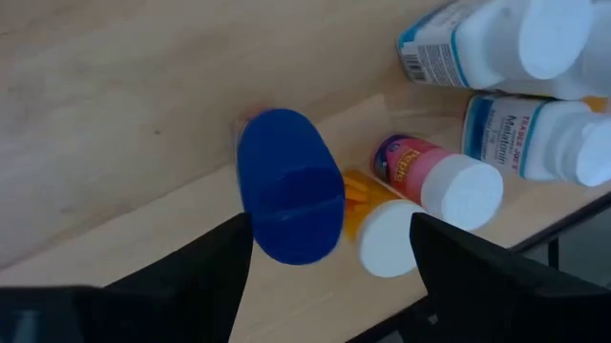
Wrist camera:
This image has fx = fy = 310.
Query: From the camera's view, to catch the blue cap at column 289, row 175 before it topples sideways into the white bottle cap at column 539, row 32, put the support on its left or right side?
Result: right
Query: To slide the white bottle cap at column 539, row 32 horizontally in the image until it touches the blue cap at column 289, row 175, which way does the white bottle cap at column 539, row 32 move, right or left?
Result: left
